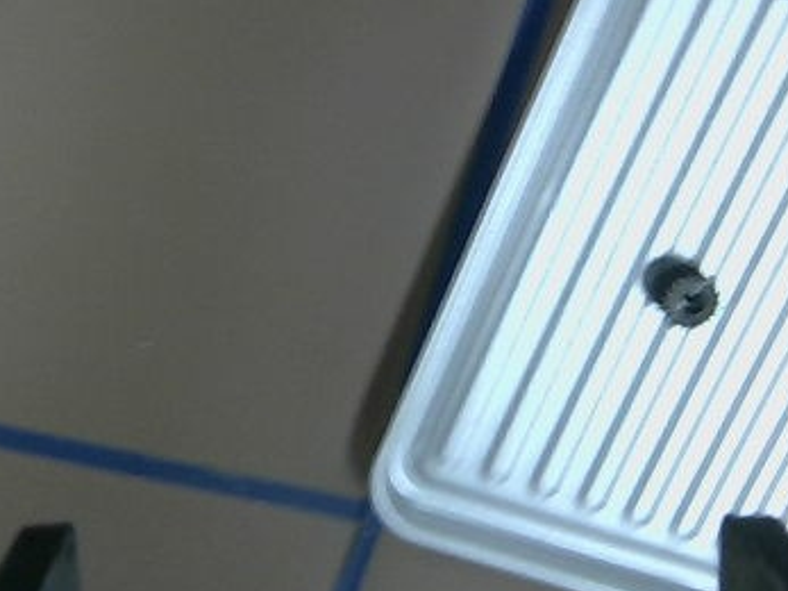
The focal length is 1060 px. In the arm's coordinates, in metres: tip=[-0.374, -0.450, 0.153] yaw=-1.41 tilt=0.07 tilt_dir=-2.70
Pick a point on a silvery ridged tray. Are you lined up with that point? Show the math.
Silvery ridged tray: at (537, 528)
Spot straight below the gripper: (338, 228)
Offset right in the picture ≈ 0.075 m
Offset up in the picture ≈ -0.121 m
Picture right, in the arm's axes = (cos(yaw), sin(yaw)) = (cos(-1.41), sin(-1.41)) = (0.160, -0.987)
Picture up, in the arm's axes = (-sin(yaw), cos(yaw)) = (0.987, 0.160)
Move = offset right * picture right + offset up * picture up = 0.075 * (0.160, -0.987) + (-0.121) * (0.987, 0.160) = (-0.107, -0.093) m
Target = tip + move = (-0.374, -0.450) + (-0.107, -0.093) = (-0.481, -0.543) m
Length of the move = sqrt((-0.107)^2 + (-0.093)^2) = 0.142 m
Lined up (within 0.02 m)? 0.142 >= 0.02, so no
